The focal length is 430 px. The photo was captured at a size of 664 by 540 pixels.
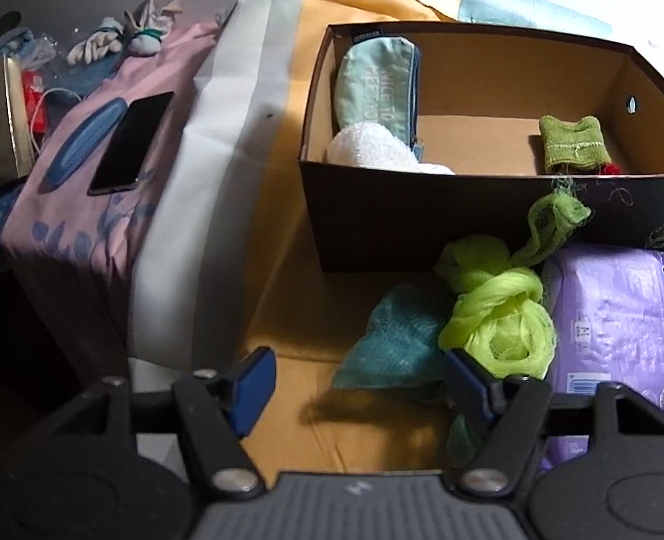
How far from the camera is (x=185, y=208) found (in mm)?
372

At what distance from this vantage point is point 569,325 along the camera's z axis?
213mm

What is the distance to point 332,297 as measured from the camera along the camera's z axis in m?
0.313

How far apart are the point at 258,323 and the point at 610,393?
25.3 centimetres

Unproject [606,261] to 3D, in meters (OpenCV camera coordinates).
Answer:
(0.173, -0.004, 0.231)

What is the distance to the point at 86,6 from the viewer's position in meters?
0.627

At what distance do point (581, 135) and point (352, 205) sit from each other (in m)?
0.260

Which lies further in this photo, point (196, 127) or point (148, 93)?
point (148, 93)

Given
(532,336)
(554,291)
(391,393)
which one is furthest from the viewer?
(391,393)

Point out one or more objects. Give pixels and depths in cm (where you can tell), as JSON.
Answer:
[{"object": "cardboard box", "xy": [464, 226], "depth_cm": 25.5}, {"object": "lime mesh scrubber", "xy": [499, 318]}]

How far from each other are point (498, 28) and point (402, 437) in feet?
1.190

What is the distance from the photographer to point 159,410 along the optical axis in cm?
9.2

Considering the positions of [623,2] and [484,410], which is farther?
[623,2]

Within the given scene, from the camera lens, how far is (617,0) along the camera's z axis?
442 millimetres

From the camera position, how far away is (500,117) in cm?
41.8

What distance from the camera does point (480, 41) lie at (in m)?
0.350

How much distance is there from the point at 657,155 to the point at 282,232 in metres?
0.365

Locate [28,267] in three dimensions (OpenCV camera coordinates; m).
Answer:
(-0.382, 0.002, 0.438)
